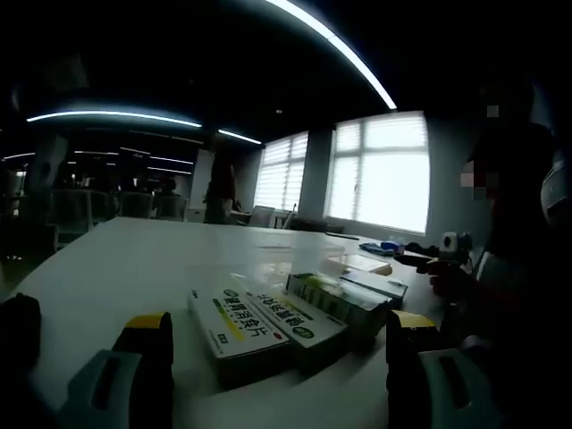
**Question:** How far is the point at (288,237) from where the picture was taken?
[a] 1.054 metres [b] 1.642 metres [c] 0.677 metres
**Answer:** a

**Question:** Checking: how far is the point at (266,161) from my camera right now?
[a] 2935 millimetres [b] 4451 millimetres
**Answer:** b

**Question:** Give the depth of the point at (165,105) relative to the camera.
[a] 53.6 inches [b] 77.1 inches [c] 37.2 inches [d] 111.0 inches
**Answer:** d

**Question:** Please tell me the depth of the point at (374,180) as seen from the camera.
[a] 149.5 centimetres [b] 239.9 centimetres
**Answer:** b

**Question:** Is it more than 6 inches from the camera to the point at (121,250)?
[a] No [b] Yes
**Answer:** b

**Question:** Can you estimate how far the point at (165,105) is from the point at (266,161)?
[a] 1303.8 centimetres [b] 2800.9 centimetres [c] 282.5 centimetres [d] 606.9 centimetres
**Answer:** c

